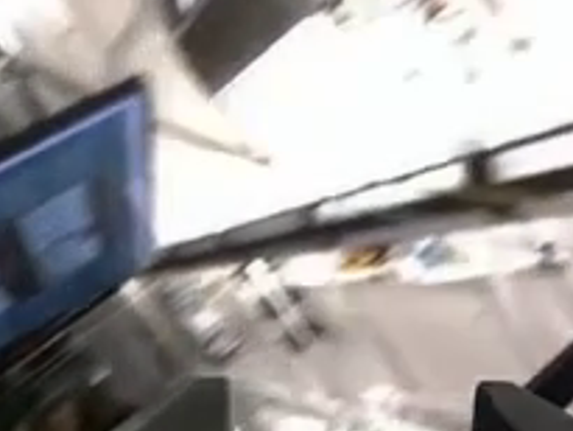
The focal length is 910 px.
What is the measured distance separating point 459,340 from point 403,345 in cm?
46.2

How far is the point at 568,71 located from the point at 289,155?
5.898ft

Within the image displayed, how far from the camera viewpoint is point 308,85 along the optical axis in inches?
150.46

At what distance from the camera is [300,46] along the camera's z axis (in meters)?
3.717

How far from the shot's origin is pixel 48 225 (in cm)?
125.2

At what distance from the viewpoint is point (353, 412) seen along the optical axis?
17.391 ft

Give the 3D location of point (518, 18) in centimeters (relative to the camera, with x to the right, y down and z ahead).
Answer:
(66.7, -56.3, 264.1)

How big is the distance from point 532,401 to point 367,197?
3.276 metres

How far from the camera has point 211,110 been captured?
4608 millimetres

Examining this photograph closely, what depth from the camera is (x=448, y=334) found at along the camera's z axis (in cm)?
472.6

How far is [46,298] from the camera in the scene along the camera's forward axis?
148.9 centimetres

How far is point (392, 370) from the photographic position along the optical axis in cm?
508.2

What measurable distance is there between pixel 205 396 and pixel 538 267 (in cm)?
414.1

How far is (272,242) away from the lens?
13.880 ft

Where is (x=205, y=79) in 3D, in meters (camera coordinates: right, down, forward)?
(-0.408, -0.676, 4.597)

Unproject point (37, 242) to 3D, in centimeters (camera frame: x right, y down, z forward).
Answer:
(-35.0, 3.9, 127.1)
